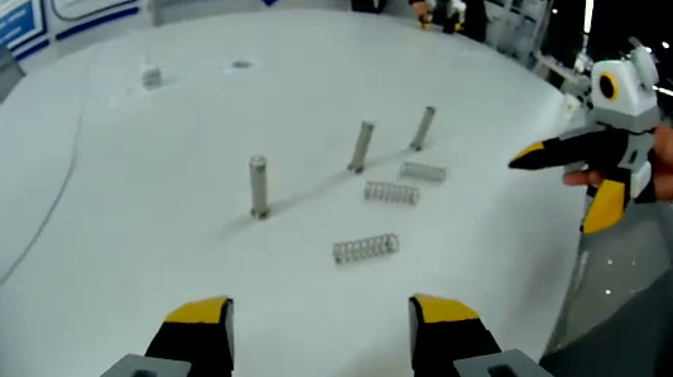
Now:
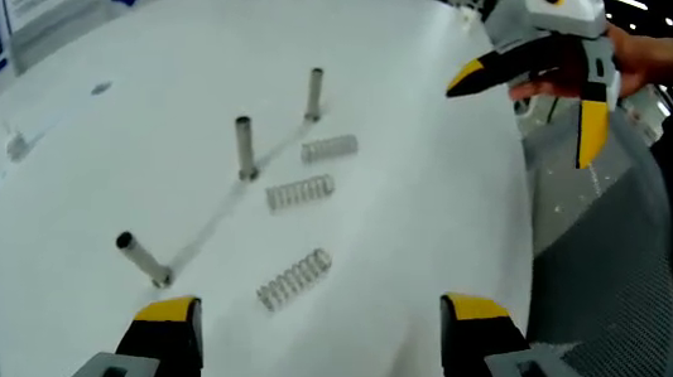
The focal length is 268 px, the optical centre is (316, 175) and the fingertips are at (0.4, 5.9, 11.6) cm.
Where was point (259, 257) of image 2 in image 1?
[344, 225]
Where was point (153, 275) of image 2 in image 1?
[256, 205]
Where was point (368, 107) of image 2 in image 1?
[462, 154]
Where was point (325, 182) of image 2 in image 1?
[413, 193]
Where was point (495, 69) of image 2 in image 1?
[552, 153]
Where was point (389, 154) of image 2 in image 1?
[467, 193]
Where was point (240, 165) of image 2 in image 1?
[352, 158]
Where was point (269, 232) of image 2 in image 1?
[357, 213]
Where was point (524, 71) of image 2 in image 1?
[581, 159]
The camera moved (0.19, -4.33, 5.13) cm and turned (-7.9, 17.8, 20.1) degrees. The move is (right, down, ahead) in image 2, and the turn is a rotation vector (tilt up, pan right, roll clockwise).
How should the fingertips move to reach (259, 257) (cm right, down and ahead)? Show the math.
Same point in image 1: (344, 225)
Lens distortion: small
Corrected for the turn = (344, 225) rotated by (7.9, -17.8, -20.1) degrees = (271, 190)
Parallax in y = 190 − 257 = -67 px
Pixels from centre = 190 − 175 = 15 px
Depth = (focal length × move down − pixels from centre × move ahead) / parallax = (268 × (-4.33) − 15 × 5.13) / (-67) = (-1160.44 − 76.95) / (-67) = -1237.39 / (-67) = 18.5 cm
Right of the camera ≈ -4.2 cm
Down from the camera ≈ 6.0 cm
Offset = (right, down, depth) − fingertips = (-4.2, 6.0, 18.5) − (0.4, 5.9, 11.6) = (-4.6, 0.1, 6.9) cm
If I closed now, would that point be between the fingertips? no
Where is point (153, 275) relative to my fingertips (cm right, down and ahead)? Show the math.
Same point in image 1: (256, 205)
Lens distortion: too large to triangulate
Estimated depth ≈ 13.6 cm
Right of the camera ≈ -10.2 cm
Down from the camera ≈ 6.3 cm
Offset = (right, down, depth) − fingertips = (-10.2, 6.3, 13.6) − (0.4, 5.9, 11.6) = (-10.6, 0.4, 2.0) cm
If I closed now, would that point be between the fingertips? no
